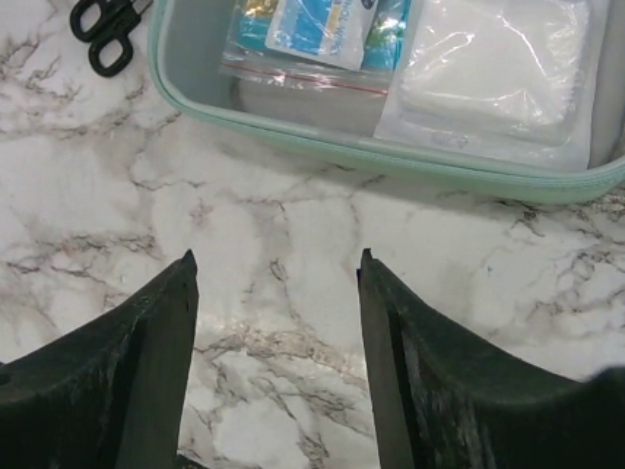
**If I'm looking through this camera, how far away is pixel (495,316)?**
Roughly 288 mm.

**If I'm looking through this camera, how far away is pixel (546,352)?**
Roughly 279 mm.

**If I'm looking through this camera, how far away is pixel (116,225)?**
Roughly 370 mm.

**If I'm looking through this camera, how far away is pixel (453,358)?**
Roughly 85 mm.

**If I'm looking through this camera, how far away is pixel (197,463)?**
Roughly 344 mm.

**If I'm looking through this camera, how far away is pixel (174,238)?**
Roughly 354 mm.

